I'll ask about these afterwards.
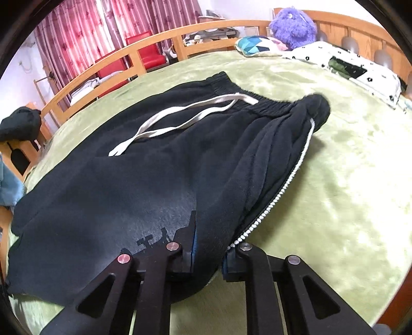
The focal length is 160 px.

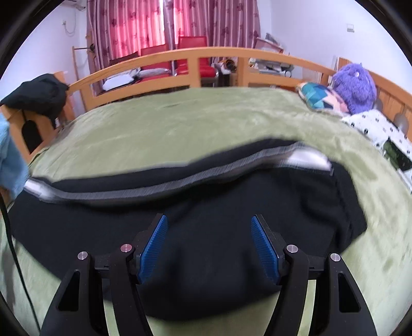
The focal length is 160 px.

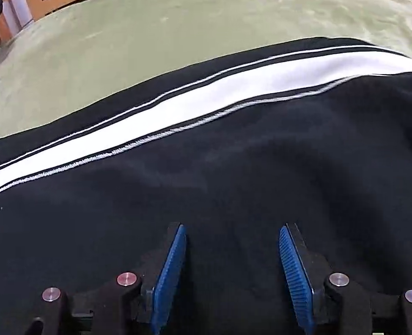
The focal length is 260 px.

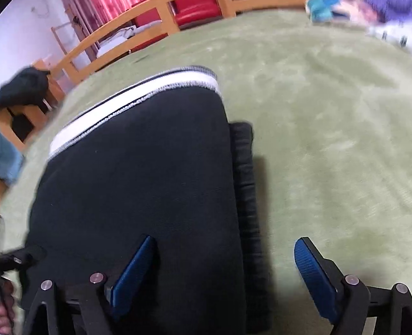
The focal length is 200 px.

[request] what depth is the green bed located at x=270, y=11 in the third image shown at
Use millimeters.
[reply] Approx. 464 mm.
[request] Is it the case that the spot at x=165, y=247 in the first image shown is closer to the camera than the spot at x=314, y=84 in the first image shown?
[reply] Yes.
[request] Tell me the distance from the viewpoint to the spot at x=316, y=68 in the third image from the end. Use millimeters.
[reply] Approx. 695 mm.
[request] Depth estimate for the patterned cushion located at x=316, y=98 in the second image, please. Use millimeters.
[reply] Approx. 611 mm.
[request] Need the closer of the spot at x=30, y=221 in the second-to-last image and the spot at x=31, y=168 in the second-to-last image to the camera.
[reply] The spot at x=30, y=221 in the second-to-last image.
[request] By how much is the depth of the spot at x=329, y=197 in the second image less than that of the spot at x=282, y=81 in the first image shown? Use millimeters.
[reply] 164 mm.
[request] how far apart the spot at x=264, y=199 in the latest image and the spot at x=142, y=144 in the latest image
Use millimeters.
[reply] Approx. 103 mm.
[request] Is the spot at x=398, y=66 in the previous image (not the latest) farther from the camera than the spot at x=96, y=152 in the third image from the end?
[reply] No.
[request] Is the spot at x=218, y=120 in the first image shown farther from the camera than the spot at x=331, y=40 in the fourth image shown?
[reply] No.
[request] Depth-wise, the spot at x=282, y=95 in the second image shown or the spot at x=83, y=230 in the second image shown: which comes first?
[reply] The spot at x=83, y=230 in the second image shown.
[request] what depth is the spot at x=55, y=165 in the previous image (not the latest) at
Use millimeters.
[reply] Approx. 227 mm.
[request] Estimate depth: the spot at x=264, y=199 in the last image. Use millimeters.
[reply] Approx. 152 mm.
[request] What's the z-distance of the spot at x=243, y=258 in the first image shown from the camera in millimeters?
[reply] Approx. 75 mm.
